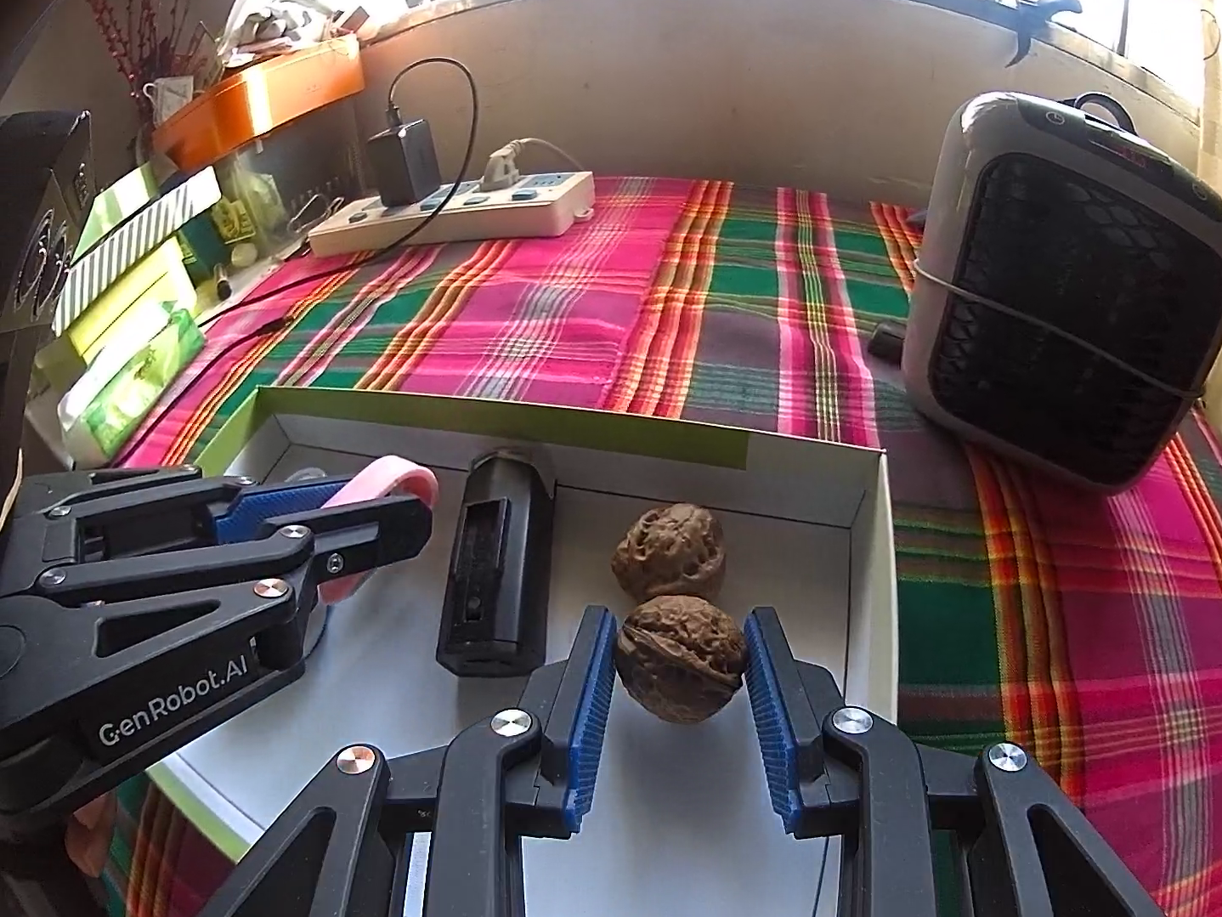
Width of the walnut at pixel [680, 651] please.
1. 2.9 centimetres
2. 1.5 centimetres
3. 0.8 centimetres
1
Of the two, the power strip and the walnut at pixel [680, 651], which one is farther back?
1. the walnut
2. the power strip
2
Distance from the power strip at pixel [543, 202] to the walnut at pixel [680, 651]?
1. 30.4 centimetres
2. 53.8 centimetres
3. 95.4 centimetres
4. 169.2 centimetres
1
